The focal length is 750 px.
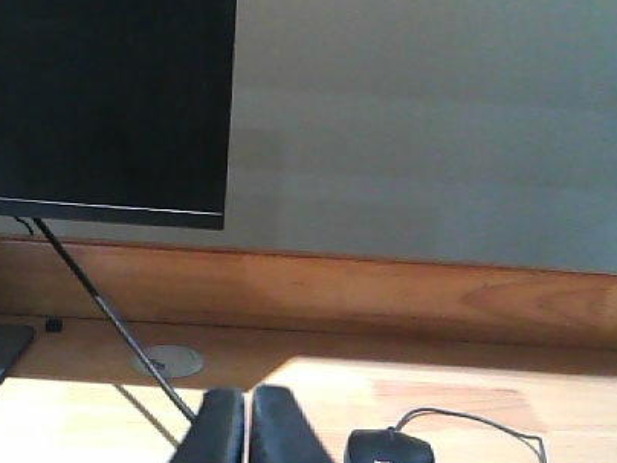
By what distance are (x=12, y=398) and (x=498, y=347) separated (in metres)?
0.450

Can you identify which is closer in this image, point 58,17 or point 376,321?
point 58,17

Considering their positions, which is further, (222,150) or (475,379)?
(475,379)

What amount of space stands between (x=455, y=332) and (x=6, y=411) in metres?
0.428

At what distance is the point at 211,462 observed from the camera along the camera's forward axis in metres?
0.090

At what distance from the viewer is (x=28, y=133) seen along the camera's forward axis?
1.750ft

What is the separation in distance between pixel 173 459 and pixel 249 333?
2.118 ft

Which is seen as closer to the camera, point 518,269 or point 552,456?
point 552,456

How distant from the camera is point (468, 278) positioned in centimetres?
74.2

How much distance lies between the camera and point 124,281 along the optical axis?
2.389 feet

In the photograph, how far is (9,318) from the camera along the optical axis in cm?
71.1

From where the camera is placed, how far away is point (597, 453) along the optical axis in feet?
1.914

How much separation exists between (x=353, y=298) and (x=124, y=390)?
24.9 cm

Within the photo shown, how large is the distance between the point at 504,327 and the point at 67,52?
1.607 ft

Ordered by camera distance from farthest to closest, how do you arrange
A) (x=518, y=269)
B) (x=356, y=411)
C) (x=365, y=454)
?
(x=518, y=269)
(x=356, y=411)
(x=365, y=454)

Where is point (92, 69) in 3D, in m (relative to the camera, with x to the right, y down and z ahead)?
(-0.153, -0.115, 0.526)

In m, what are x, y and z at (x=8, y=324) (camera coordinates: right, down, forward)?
(-0.280, 0.087, 0.680)

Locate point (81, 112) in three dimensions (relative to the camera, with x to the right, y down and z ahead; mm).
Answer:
(-163, -86, 532)

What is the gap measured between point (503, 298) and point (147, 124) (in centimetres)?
40.0

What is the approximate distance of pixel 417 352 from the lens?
718 mm

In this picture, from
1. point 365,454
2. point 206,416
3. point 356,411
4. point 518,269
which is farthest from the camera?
point 518,269

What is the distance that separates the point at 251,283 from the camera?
2.412 feet

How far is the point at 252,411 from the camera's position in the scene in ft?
0.346
